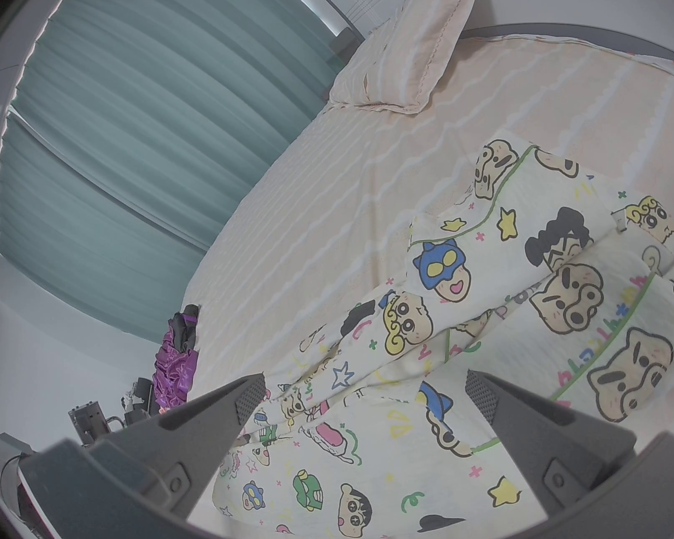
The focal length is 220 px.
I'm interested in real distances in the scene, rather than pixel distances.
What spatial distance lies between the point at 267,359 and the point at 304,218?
10.53 inches

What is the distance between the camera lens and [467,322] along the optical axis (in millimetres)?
139

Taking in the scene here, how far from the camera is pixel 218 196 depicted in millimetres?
1406

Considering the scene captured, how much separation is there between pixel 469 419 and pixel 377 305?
11.0cm

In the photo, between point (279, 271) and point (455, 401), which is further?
point (279, 271)

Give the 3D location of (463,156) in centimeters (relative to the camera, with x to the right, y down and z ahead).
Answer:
(14.6, -13.4, 20.9)

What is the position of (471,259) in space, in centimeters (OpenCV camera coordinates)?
(9.7, -0.7, 13.8)

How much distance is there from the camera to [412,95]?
1.092 feet

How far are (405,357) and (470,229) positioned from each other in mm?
118

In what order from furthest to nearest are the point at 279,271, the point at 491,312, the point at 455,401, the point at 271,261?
the point at 271,261, the point at 279,271, the point at 491,312, the point at 455,401

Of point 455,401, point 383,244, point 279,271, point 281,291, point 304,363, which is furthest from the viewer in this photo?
point 279,271

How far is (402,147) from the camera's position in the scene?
30.2 cm

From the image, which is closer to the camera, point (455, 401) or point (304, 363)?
point (455, 401)

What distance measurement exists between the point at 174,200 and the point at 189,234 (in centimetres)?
28.3

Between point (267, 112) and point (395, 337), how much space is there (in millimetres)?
1533

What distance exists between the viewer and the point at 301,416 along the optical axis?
19.7 centimetres

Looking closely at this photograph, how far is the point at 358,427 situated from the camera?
149 millimetres

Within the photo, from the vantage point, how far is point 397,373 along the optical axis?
15.5 cm

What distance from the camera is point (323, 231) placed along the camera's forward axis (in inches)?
13.81

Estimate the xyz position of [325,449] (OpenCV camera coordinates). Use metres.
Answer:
(-0.014, 0.163, 0.162)

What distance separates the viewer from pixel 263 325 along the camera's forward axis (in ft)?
1.17

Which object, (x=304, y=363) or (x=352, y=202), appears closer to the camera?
(x=304, y=363)

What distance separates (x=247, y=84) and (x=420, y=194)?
4.782 ft
